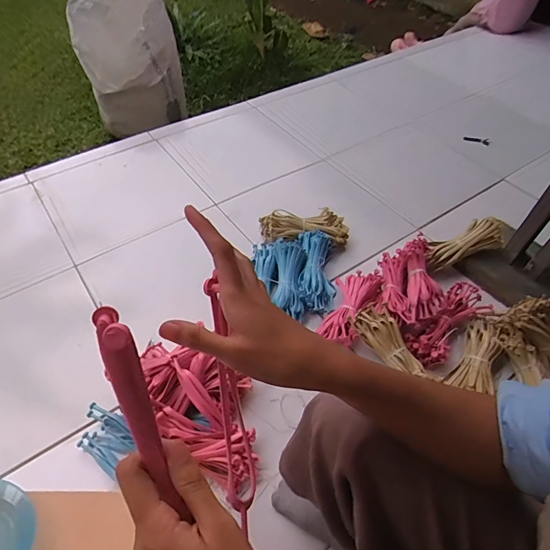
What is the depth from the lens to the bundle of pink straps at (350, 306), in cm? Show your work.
Edges: (375, 270), (338, 343)
Real size across the view ≈ 18.0 cm
Size in the image = √((375 - 338)² + (343 - 270)²) = 82 px
Focal length ≈ 390 px
Distance from the camera = focal length × real size / size in the image = 390 × 18.0 / 82 = 85.6 cm
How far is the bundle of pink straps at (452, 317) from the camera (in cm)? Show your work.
Edges: (413, 356), (481, 295)
Real size across the view ≈ 19.0 cm
Size in the image = √((481 - 413)² + (356 - 295)²) = 91 px
Distance from the camera = focal length × real size / size in the image = 390 × 19.0 / 91 = 81.4 cm
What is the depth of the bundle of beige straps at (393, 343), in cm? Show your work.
Edges: (370, 305), (431, 379)
Real size across the view ≈ 18.8 cm
Size in the image = √((431 - 370)² + (379 - 305)²) = 96 px
Distance from the camera = focal length × real size / size in the image = 390 × 18.8 / 96 = 76.4 cm
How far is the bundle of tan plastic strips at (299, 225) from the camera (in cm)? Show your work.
Edges: (258, 223), (349, 228)
Real size across the view ≈ 23.3 cm
Size in the image = √((349 - 258)² + (228 - 223)²) = 91 px
Distance from the camera = focal length × real size / size in the image = 390 × 23.3 / 91 = 99.9 cm
